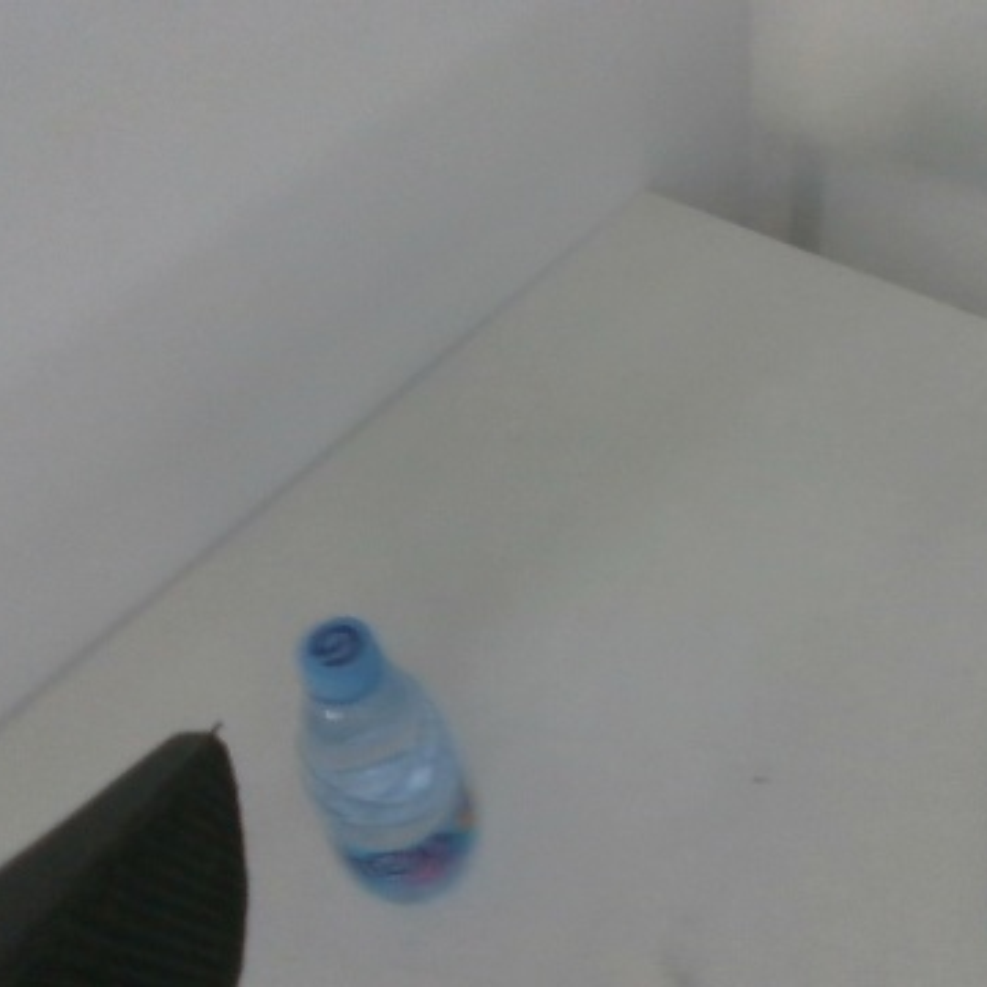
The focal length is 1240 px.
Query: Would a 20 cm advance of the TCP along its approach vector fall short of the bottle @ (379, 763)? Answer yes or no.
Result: yes
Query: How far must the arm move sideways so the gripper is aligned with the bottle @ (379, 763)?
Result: left by 8.4 cm
